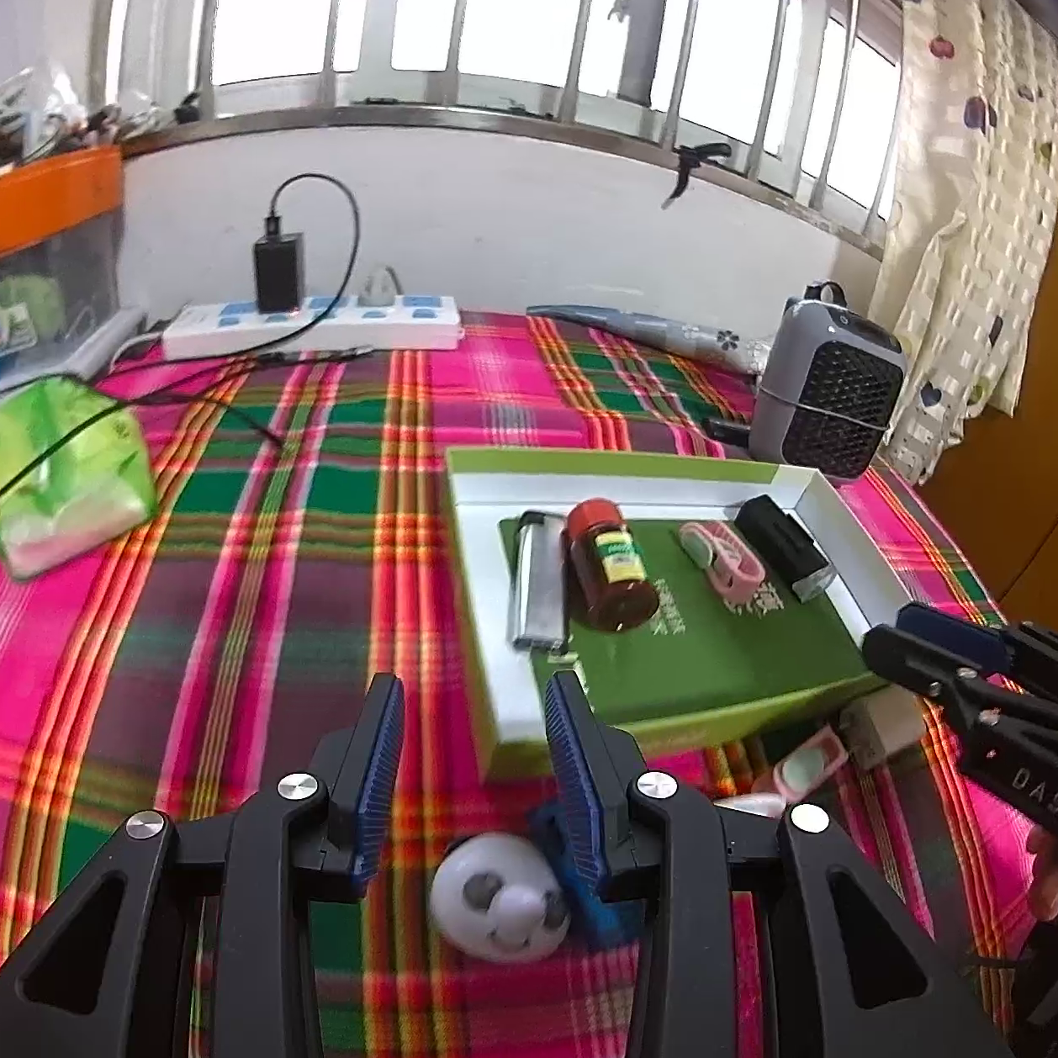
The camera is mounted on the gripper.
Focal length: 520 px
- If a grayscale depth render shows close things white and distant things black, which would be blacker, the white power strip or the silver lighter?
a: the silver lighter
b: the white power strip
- b
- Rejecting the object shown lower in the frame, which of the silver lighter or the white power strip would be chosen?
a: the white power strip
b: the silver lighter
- a
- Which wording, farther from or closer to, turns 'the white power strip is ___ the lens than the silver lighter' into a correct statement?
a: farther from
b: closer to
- a
